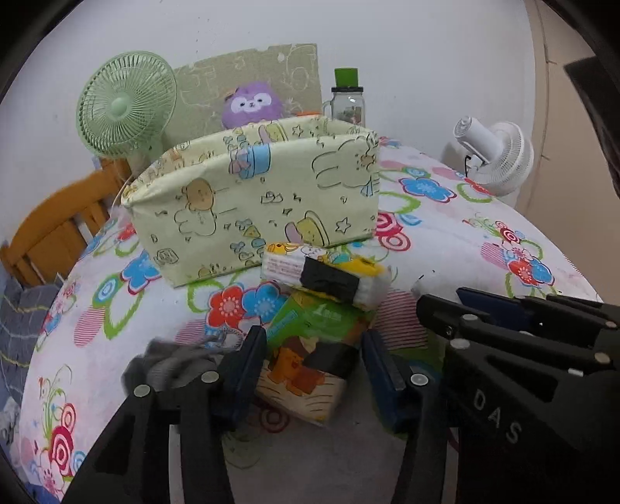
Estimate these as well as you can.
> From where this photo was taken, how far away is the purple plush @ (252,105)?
About 418 millimeters.
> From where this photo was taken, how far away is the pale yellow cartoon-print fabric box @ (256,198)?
About 159 millimeters.
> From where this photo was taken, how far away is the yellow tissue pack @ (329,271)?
About 127 millimeters.
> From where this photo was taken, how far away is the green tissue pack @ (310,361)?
About 110 millimeters.
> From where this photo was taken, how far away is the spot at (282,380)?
About 105 millimeters.
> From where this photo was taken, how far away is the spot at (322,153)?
About 149 millimeters.
